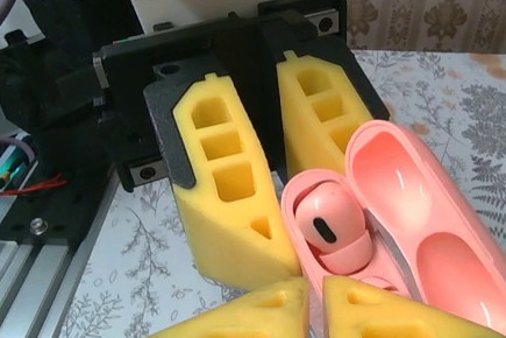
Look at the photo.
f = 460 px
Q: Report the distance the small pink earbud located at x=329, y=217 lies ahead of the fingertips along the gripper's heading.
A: 1.6 cm
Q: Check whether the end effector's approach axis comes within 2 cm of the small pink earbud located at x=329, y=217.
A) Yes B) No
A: A) Yes
